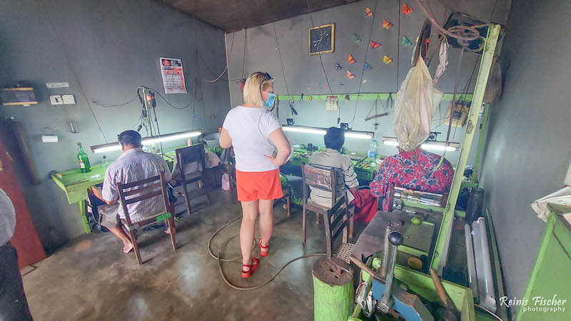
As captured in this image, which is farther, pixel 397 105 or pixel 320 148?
pixel 320 148

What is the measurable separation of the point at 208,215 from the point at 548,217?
3692 mm

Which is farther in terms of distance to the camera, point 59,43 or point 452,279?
point 59,43

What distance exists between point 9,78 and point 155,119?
1750mm

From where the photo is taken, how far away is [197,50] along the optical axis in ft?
15.3

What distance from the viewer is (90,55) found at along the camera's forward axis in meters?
3.37

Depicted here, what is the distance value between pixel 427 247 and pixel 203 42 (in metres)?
5.13

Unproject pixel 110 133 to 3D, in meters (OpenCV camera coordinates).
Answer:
(-2.82, -0.44, 3.75)

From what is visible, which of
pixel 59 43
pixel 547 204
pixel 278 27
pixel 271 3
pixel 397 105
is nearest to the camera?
pixel 547 204

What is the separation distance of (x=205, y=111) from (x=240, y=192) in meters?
3.42

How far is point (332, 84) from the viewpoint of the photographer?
4.20m

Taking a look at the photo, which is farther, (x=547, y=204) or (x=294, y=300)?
(x=294, y=300)

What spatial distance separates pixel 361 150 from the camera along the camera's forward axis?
4.20m

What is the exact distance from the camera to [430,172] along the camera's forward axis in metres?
2.34

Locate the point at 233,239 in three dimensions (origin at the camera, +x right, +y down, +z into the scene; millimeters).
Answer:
(-703, 1056, 3109)

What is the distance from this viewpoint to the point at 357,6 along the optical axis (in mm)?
3613

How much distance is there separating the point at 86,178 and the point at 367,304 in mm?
3724

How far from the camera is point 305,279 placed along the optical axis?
2422mm

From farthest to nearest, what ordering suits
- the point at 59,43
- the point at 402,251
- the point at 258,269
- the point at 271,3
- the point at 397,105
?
the point at 271,3 > the point at 59,43 > the point at 258,269 > the point at 397,105 > the point at 402,251

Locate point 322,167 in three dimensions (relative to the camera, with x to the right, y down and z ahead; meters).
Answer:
(0.40, 0.07, 2.55)

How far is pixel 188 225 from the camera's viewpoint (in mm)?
3477

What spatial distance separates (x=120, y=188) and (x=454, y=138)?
4349 millimetres

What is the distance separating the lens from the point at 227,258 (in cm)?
274
